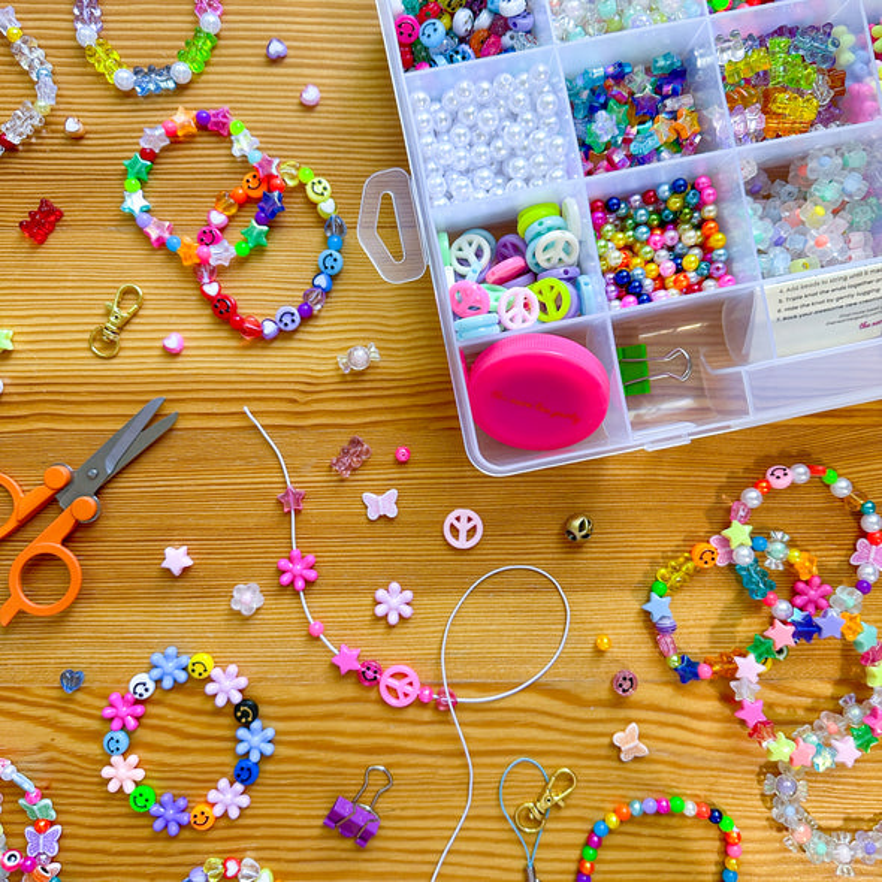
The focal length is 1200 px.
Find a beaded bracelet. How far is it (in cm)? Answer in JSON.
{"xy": [130, 721], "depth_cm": 48.0}
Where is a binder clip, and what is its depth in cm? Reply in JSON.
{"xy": [358, 812], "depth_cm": 47.4}
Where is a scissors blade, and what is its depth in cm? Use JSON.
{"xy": [117, 452], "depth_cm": 47.8}
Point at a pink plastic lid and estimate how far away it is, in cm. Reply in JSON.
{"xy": [538, 392], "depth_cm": 44.7}
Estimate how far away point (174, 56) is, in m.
0.486
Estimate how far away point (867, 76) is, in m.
0.459
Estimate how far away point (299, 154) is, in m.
0.487
